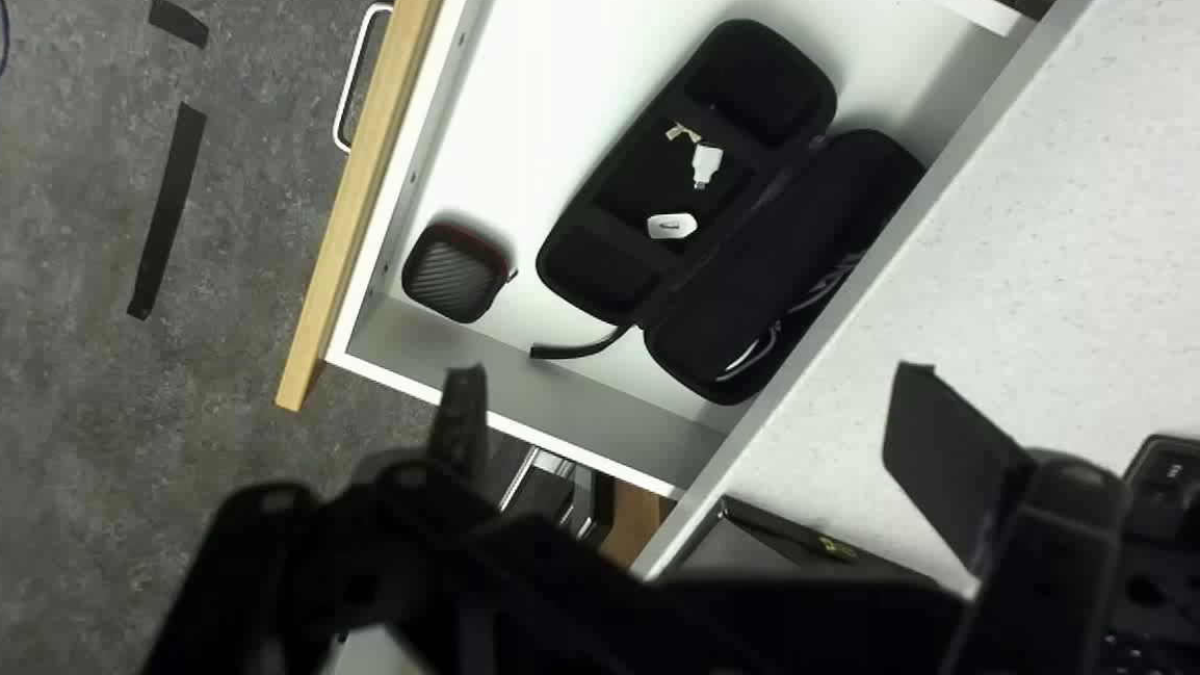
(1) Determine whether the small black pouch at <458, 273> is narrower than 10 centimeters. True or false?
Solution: true
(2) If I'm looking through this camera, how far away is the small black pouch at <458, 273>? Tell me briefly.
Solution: The camera sees the small black pouch at <458, 273> at a depth of 595 millimeters.
